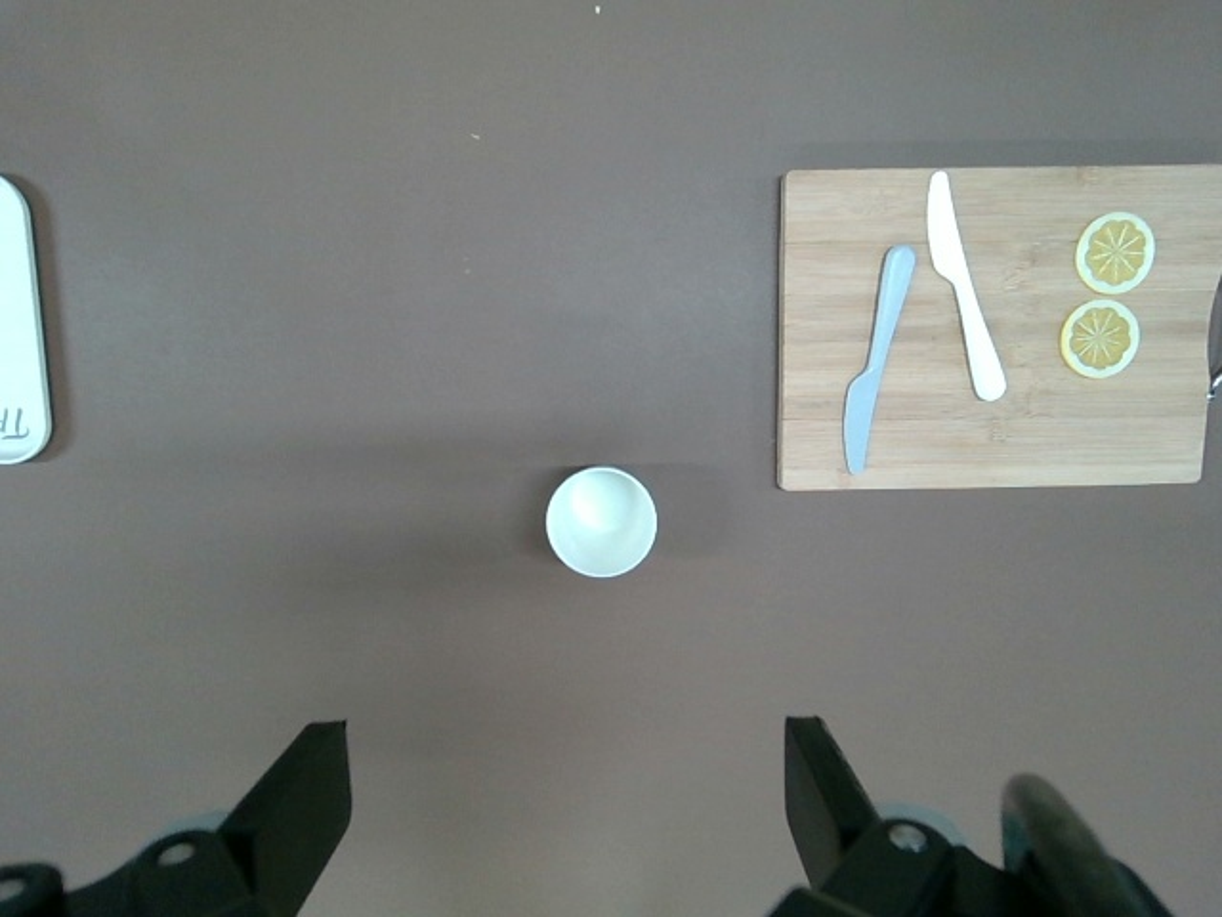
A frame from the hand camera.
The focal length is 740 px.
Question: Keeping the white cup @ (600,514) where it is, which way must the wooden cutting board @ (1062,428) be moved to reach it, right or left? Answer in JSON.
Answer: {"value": "left"}

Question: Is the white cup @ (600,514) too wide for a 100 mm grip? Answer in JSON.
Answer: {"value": false}

